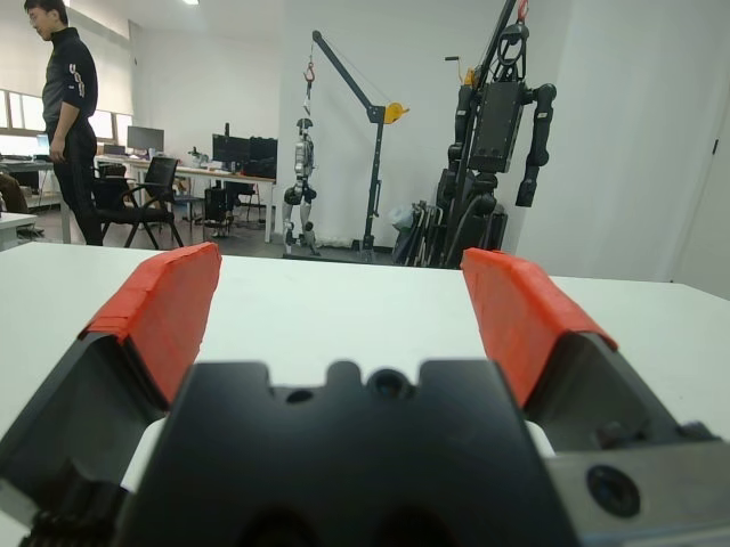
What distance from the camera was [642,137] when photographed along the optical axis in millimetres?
2185

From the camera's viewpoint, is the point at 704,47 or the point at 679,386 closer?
the point at 679,386

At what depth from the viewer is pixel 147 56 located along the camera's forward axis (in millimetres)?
3979

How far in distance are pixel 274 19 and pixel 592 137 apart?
3.458m

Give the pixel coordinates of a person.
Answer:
(71, 114)

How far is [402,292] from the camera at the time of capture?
56.3 cm

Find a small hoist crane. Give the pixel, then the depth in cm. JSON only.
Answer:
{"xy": [378, 115], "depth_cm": 261.3}

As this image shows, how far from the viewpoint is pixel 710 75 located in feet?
6.658

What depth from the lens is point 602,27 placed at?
203.1cm

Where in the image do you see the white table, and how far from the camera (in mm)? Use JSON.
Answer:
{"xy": [342, 296], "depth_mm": 509}

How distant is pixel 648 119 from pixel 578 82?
20.32 inches

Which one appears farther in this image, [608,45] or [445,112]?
[445,112]

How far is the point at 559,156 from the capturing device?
7.500 feet

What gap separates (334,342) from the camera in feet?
1.203

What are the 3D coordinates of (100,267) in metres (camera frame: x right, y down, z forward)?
(-0.355, -0.029, 0.502)

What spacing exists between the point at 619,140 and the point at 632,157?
146 mm

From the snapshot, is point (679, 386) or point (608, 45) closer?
point (679, 386)

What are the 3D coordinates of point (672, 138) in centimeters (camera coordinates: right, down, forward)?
(213.8, -96.6, 216.6)

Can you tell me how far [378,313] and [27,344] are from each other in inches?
14.21

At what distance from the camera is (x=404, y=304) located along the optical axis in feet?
1.657
